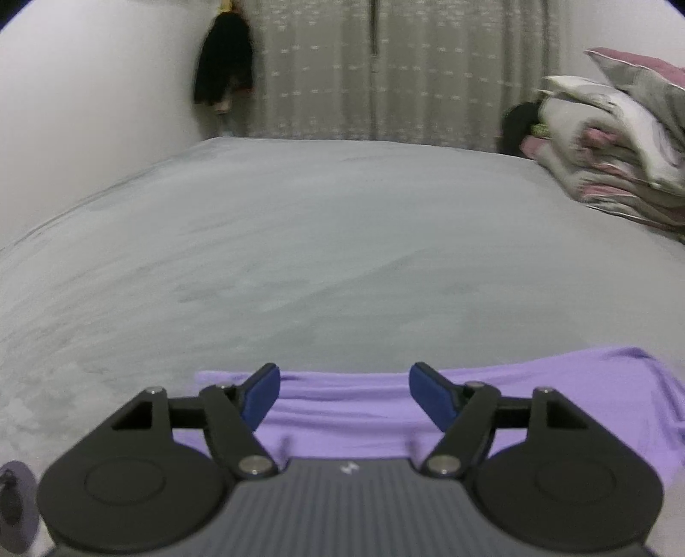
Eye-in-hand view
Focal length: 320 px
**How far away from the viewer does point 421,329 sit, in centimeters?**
27.2 cm

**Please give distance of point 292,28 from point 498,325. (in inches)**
100.3 in

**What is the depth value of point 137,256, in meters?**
0.394 m

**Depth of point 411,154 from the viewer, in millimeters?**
974 mm

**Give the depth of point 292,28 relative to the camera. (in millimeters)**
1735 mm

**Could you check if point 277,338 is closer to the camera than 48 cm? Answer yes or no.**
Yes

